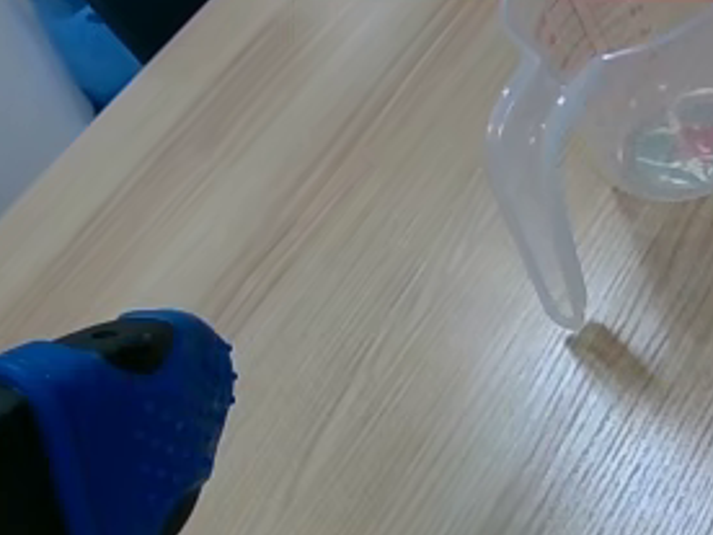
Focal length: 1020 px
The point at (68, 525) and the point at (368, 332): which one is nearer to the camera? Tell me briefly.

Looks like the point at (68, 525).

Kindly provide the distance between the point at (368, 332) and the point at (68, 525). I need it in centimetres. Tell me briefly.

About 31.6 centimeters apart.

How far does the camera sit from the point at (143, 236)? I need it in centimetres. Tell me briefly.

54.1 centimeters.

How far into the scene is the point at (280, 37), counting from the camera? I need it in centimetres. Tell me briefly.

It's 61.4 centimeters away.

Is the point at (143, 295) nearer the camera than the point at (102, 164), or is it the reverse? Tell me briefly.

The nearer one is the point at (143, 295).

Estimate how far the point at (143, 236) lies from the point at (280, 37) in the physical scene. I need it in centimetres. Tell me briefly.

Around 15.2 centimeters, point to point.

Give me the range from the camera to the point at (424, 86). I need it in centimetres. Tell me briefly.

Around 51.0 centimeters.

